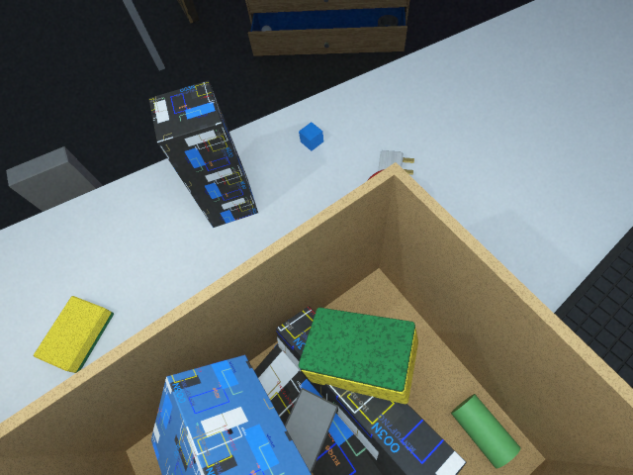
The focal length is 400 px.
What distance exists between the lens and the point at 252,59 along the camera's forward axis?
2099 millimetres

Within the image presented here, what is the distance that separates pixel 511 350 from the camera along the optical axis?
35.5 centimetres

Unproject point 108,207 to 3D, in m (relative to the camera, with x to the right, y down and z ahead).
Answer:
(-0.329, -0.048, 0.631)

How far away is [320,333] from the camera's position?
348 mm

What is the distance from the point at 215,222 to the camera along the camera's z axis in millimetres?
587

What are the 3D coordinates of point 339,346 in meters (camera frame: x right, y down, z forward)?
(0.020, 0.092, 0.336)

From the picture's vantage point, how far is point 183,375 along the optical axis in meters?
0.283

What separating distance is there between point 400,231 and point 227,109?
1740 millimetres

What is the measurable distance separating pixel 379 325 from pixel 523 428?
0.787ft

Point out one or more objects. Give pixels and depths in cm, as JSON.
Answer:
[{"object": "sponge", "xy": [73, 334], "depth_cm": 51.4}, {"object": "box", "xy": [203, 152], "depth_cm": 46.0}, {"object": "block", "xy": [310, 425], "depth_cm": 33.1}]

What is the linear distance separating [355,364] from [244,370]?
0.088 metres

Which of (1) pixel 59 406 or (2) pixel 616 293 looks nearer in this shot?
(1) pixel 59 406

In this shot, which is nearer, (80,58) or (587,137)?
(587,137)

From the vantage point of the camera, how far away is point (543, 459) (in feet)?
1.417

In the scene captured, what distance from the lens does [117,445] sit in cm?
43.6

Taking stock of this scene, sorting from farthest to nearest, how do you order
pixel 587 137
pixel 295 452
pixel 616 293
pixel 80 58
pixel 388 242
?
pixel 80 58, pixel 587 137, pixel 616 293, pixel 388 242, pixel 295 452

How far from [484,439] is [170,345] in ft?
1.089

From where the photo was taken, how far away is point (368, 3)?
195.2cm
